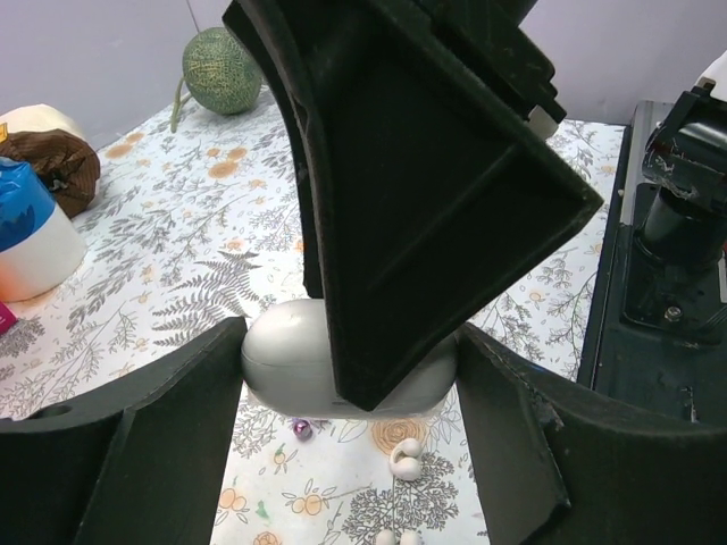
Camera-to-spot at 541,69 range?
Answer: 10.8 cm
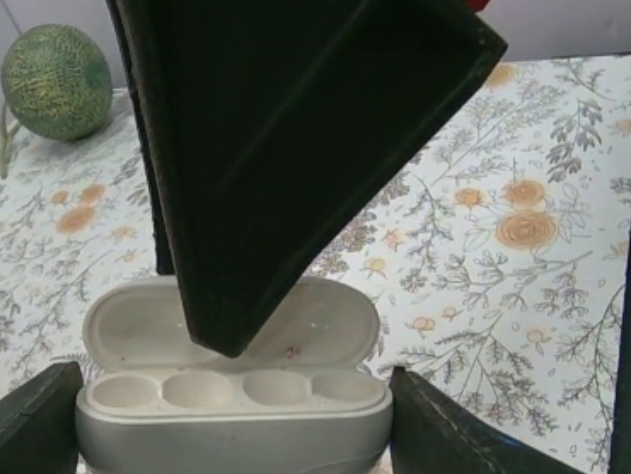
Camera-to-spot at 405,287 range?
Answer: 46.7 cm
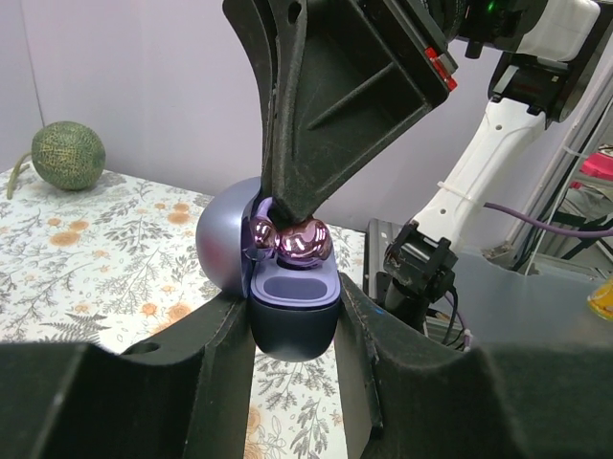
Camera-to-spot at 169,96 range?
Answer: 73.9 cm
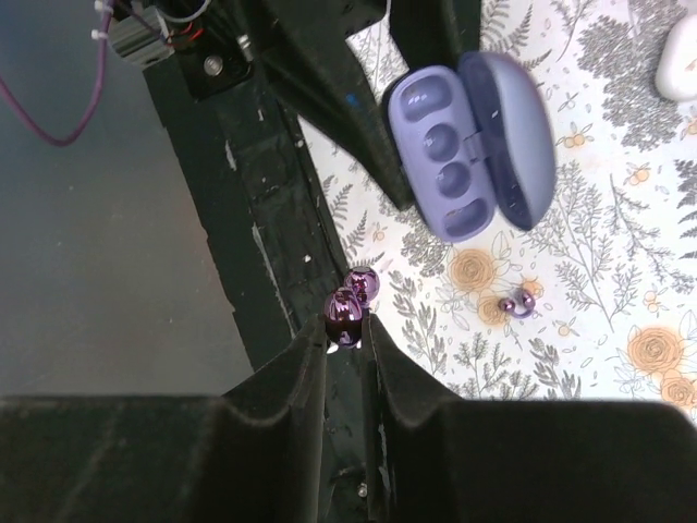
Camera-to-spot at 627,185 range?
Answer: 36.8 cm
